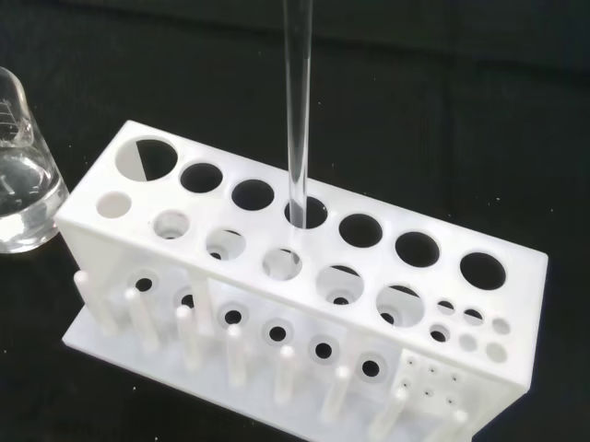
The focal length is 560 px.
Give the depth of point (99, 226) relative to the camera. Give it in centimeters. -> 26.5 cm
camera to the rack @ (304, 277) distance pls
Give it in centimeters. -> 25.6 cm
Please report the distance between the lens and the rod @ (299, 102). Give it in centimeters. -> 19.3 cm
